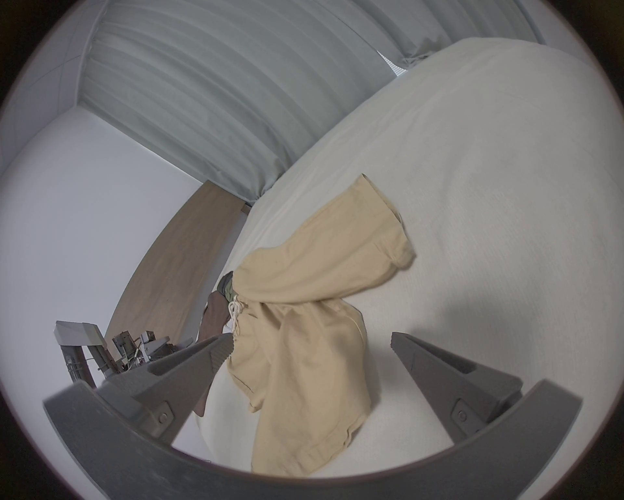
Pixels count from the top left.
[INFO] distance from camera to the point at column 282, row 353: 21.1 centimeters
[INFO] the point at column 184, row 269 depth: 88.0 centimeters
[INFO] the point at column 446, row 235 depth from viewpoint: 14.1 centimeters
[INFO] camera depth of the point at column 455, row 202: 14.4 centimeters
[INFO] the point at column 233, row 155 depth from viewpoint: 109.0 centimeters
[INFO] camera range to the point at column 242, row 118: 87.7 centimeters
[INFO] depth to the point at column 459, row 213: 13.7 centimeters
